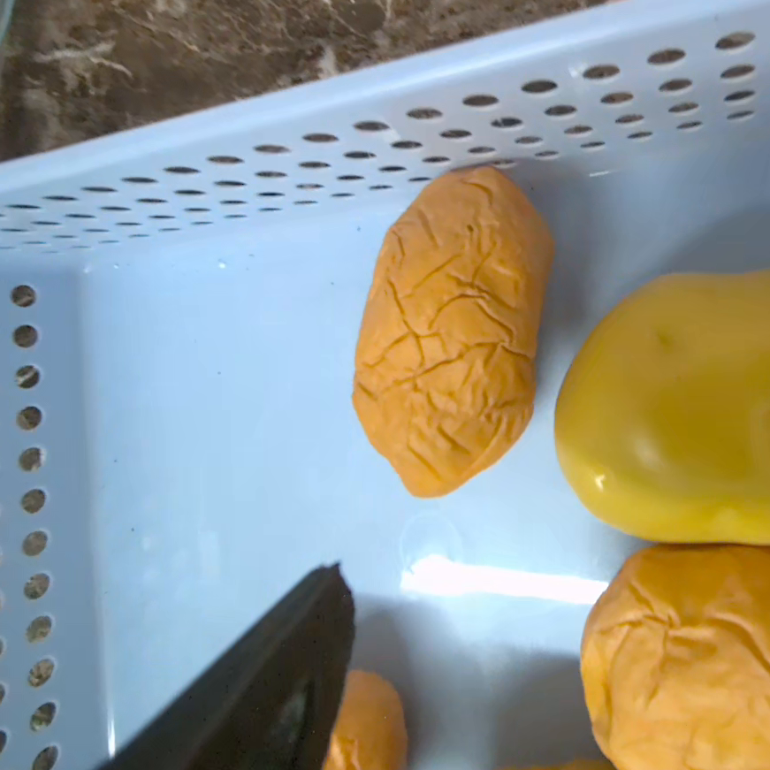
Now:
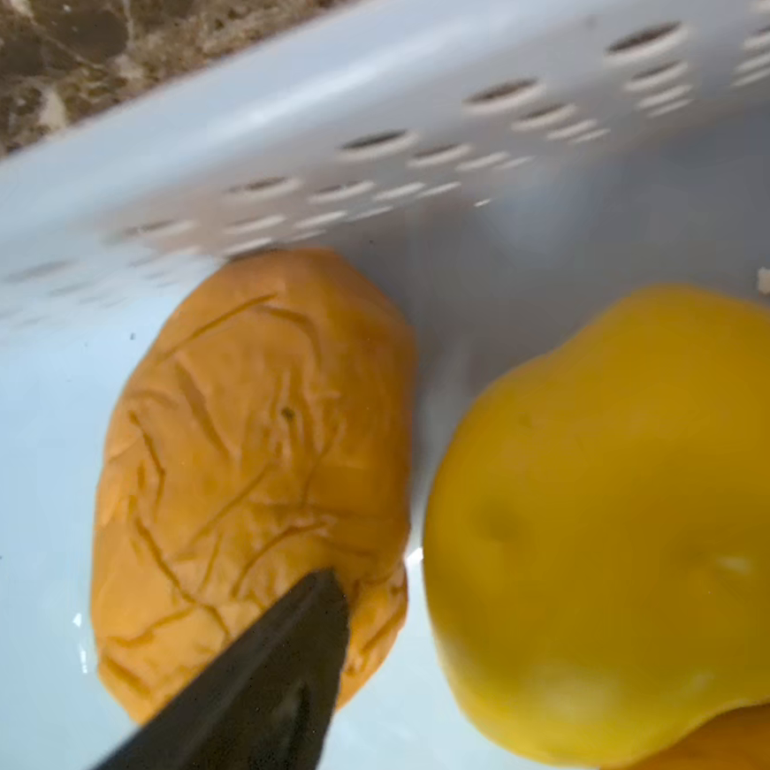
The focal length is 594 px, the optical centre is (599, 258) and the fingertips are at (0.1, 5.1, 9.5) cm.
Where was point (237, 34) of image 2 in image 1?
[452, 24]
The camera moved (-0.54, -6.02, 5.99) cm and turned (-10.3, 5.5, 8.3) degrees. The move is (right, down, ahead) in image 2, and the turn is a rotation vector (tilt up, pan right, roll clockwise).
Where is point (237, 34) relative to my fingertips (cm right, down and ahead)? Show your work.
Match in image 1: (452, 24)
Lens distortion: small, but non-square pixels can throw off triangulation
Estimated depth ≈ 13.6 cm
Right of the camera ≈ -8.3 cm
Down from the camera ≈ -4.8 cm
From the fingertips = (right, down, depth) - fingertips = (-8.3, -4.8, 13.6) - (0.1, 5.1, 9.5) = (-8.4, -9.9, 4.1) cm
Between the fingers? no
